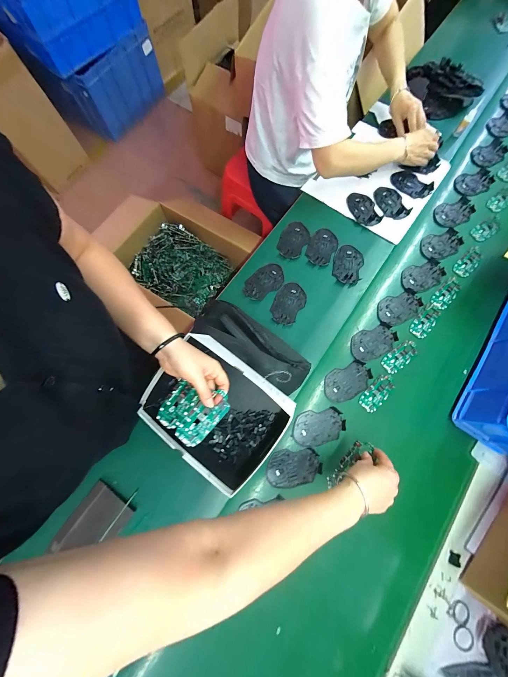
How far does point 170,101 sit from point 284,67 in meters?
1.818

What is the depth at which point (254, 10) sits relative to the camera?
1.673m

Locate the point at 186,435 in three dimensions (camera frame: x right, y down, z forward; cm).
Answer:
(-10.7, 15.5, 38.5)

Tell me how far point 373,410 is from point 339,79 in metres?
0.758

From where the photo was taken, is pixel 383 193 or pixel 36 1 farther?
pixel 36 1

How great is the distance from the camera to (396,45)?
696 millimetres

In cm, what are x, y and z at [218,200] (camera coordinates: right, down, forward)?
(-23.6, -92.3, 166.2)

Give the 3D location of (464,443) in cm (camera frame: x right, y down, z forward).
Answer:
(45.8, 23.0, 51.5)

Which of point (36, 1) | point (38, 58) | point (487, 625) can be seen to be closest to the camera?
point (487, 625)

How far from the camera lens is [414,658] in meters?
0.413

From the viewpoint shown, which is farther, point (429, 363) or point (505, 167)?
point (505, 167)

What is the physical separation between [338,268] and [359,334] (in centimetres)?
18.1

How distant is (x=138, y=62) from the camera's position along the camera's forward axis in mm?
1625

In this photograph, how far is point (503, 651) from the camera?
1.314 ft

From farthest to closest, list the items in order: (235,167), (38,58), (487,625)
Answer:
1. (38,58)
2. (235,167)
3. (487,625)

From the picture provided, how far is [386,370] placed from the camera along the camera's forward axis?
564mm

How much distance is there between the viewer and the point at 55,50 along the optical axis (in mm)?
1286

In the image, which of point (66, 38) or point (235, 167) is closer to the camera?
point (235, 167)

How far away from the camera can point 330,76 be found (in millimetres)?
531

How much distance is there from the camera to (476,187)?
2.266 feet

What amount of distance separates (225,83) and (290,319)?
4.211 ft

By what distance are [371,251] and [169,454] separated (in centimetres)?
71.9

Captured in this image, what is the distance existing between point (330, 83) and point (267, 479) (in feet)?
2.831
